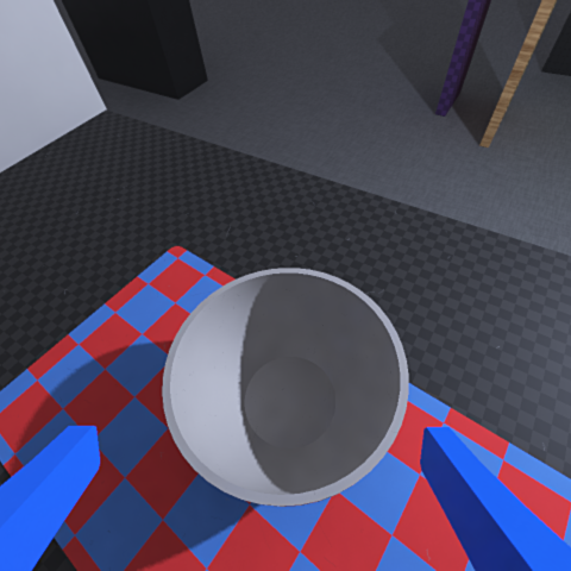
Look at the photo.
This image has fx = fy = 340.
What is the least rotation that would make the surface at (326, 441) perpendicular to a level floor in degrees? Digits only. 46
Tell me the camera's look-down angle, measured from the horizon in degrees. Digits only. 54
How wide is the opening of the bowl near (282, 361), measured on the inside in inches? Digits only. 5
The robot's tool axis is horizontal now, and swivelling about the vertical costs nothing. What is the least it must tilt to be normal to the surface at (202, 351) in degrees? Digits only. 17
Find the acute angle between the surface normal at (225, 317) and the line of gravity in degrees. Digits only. 77
